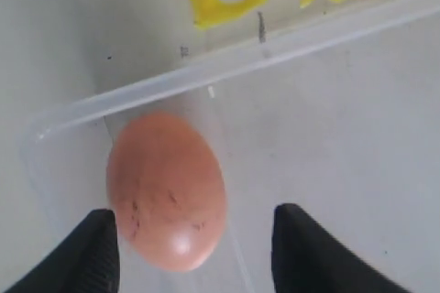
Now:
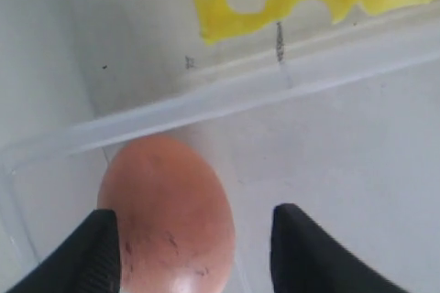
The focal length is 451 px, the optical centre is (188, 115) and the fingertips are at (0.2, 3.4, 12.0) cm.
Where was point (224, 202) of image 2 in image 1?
[215, 165]
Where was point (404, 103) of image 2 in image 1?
[365, 77]
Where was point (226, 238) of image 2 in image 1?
[218, 196]
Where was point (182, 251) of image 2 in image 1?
[181, 206]
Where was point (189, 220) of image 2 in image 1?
[186, 179]
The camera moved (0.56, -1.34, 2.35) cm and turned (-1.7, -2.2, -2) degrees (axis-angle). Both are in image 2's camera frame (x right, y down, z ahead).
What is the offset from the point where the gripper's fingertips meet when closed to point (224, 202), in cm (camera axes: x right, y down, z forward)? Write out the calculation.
Same point in image 1: (215, 165)
Lens distortion: small
Corrected for the turn = (215, 165) rotated by (1.7, 2.2, 2) degrees = (231, 153)
Shift in y = 153 - 202 = -49 px
Pixels from centre = 153 - 115 = 38 px
Depth = (focal length * move down - pixels from centre * move ahead) / shift = (451 * (-1.34) - 38 * 2.35) / (-49) = (-604.34 - 89.3) / (-49) = -693.64 / (-49) = 14.2 cm
Right of the camera = (x - centre x) * depth / focal length = (224 - 188) * 14.2 / 451 = 1.1 cm
Down from the camera = (y - centre y) * depth / focal length = (202 - 115) * 14.2 / 451 = 2.7 cm
From the fingertips = (right, down, depth) - fingertips = (1.1, 2.7, 14.2) - (0.2, 3.4, 12.0) = (0.9, -0.7, 2.2) cm
If I closed now, would that point be between the fingertips? no
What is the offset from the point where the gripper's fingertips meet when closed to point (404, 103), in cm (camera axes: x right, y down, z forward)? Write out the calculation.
Same point in image 1: (365, 77)
Lens distortion: small
Corrected for the turn = (365, 77) rotated by (1.7, 2.2, 2) degrees = (387, 69)
Shift in y = 69 - 103 = -34 px
Pixels from centre = 69 - 115 = -46 px
Depth = (focal length * move down - pixels from centre * move ahead) / shift = (451 * (-1.34) - (-46) * 2.35) / (-34) = (-604.34 - (-108.1)) / (-34) = -496.24 / (-34) = 14.6 cm
Right of the camera = (x - centre x) * depth / focal length = (404 - 188) * 14.6 / 451 = 7.0 cm
Down from the camera = (y - centre y) * depth / focal length = (103 - 115) * 14.6 / 451 = -0.4 cm
From the fingertips = (right, down, depth) - fingertips = (7.0, -0.4, 14.6) - (0.2, 3.4, 12.0) = (6.8, -3.8, 2.6) cm
If I closed now, would that point be between the fingertips? no
